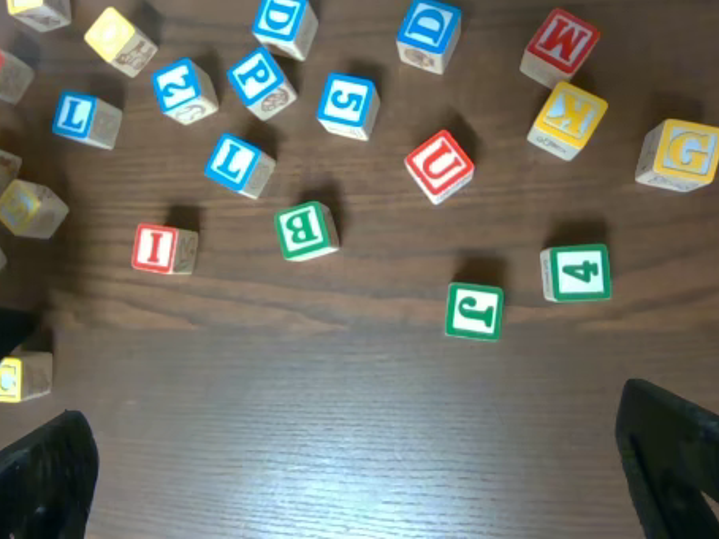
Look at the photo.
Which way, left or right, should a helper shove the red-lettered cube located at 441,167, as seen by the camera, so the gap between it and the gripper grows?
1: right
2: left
1
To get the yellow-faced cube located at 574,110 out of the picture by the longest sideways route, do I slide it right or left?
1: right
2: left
2
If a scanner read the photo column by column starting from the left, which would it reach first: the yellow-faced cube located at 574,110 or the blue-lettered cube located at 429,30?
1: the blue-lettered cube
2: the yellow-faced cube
1
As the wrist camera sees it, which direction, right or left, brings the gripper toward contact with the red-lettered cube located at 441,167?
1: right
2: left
1
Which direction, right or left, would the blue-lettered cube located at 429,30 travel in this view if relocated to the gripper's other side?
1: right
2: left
2
